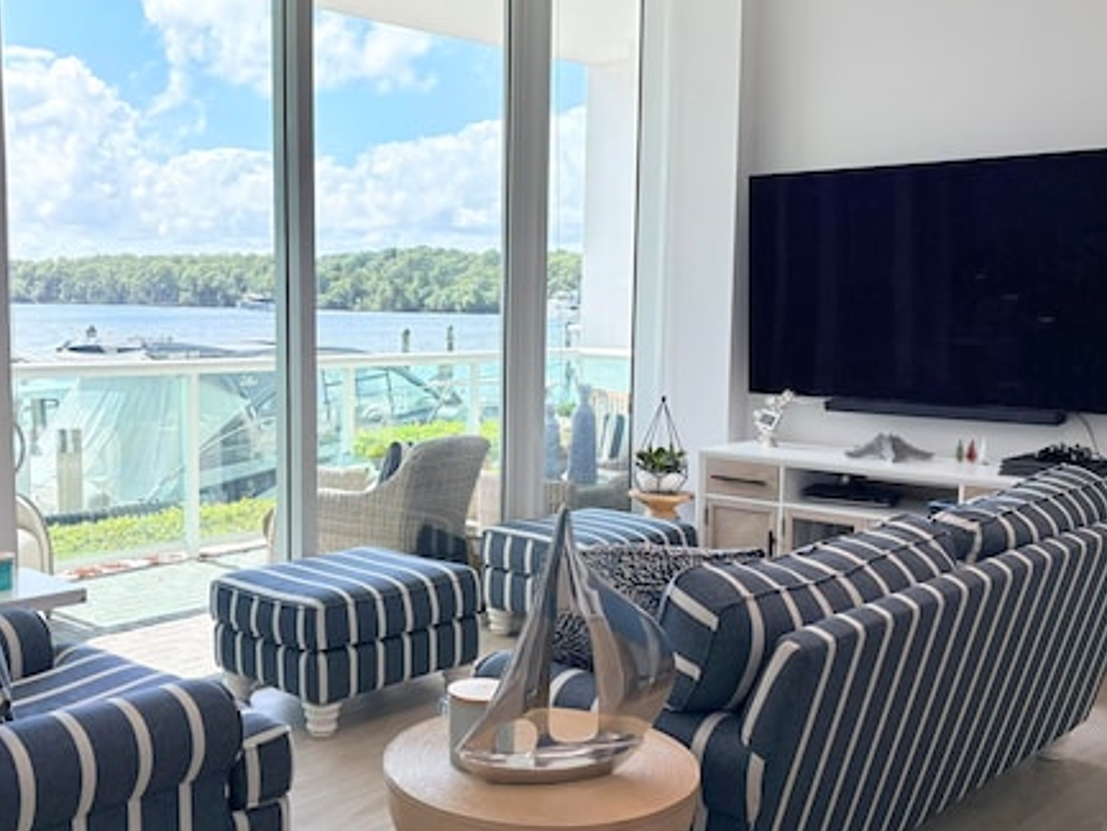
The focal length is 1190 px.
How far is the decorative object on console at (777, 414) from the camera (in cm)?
513.7
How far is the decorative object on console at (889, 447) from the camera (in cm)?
477.7
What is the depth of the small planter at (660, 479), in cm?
505.9
